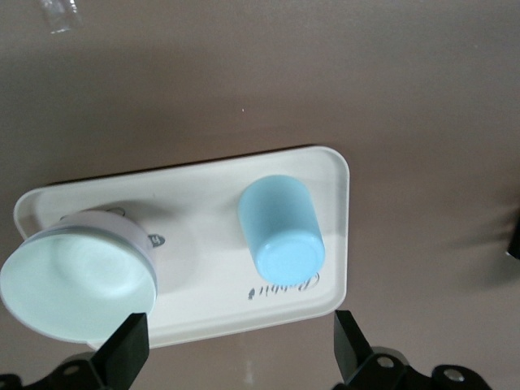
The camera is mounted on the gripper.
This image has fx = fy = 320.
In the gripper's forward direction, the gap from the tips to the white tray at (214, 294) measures 192 millimeters.
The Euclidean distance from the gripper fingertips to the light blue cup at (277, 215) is 104 millimeters.
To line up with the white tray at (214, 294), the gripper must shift left.
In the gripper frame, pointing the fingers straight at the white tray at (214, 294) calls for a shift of 46 millimeters left and 65 millimeters down.
